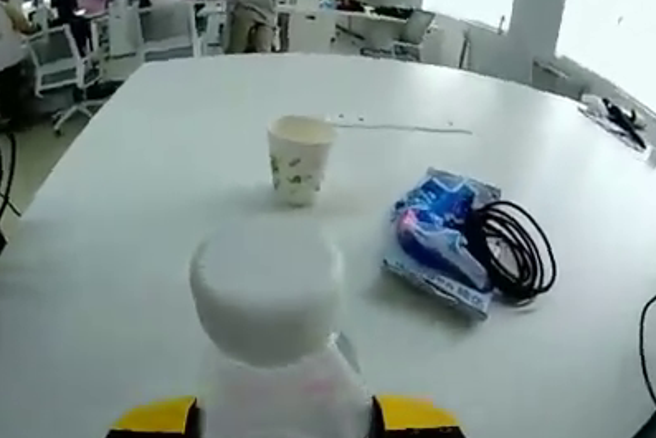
<question>If objects are stored in an array ordered by image column, with index 0 at the left, which gets index 0: the blue packet near (427, 253) or the paper cup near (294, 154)?</question>
<answer>The paper cup</answer>
<question>Does a rightward nudge carry the blue packet near (427, 253) away from the centre or toward the centre of the image?</question>
<answer>Away from the centre</answer>
